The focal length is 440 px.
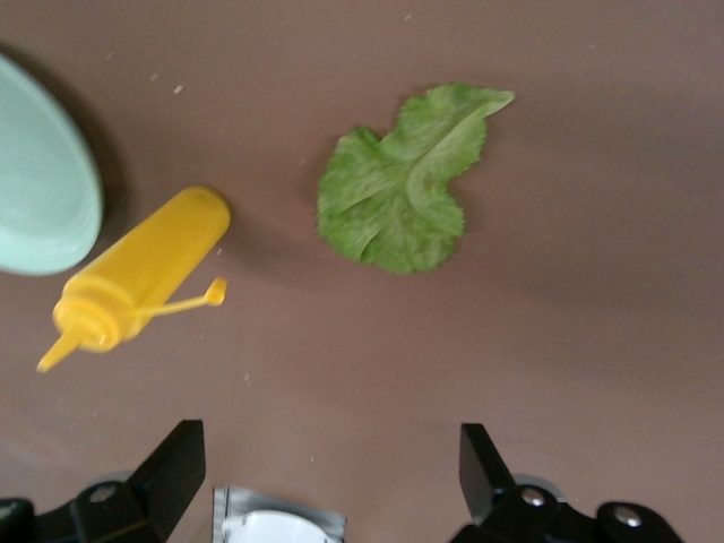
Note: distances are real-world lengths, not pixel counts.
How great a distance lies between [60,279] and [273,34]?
0.33 m

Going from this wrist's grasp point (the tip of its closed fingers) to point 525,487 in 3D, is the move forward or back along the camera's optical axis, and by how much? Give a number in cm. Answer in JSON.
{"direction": "back", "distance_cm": 5.5}

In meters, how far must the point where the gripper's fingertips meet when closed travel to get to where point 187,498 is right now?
0.05

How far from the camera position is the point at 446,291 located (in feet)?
1.25

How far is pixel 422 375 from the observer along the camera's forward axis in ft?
1.45

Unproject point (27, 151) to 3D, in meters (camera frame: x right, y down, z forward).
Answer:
(-0.274, -0.100, 0.352)

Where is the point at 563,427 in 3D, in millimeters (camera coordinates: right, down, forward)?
(208, 161, 456)

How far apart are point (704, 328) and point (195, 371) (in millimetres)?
493

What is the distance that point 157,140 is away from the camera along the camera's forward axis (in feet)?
1.11

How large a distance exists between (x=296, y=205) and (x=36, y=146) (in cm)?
21.4

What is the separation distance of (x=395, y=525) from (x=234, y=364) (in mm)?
347

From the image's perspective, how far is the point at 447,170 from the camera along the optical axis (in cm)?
29.9

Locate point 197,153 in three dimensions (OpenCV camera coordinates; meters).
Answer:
(-0.130, -0.094, 0.339)

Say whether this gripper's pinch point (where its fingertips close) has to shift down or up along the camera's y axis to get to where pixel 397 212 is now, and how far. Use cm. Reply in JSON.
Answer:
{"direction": "up", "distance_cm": 10.7}

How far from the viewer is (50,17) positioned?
0.30 metres

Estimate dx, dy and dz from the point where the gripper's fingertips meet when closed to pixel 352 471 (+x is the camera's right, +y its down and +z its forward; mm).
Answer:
(-5, 190, 387)

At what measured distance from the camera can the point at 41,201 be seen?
37.8cm

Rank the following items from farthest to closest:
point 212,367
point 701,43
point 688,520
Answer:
point 688,520
point 212,367
point 701,43

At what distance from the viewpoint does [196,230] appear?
12.54 inches

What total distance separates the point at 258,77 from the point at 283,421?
0.38 m

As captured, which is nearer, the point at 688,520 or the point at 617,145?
the point at 617,145

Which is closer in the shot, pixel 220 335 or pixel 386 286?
pixel 386 286

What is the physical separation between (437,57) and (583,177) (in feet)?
0.44

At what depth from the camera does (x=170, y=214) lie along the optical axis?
0.31 m

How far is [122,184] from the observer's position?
1.193 ft

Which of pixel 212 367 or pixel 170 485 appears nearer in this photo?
pixel 170 485

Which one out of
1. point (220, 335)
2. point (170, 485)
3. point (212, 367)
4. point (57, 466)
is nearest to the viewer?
point (170, 485)
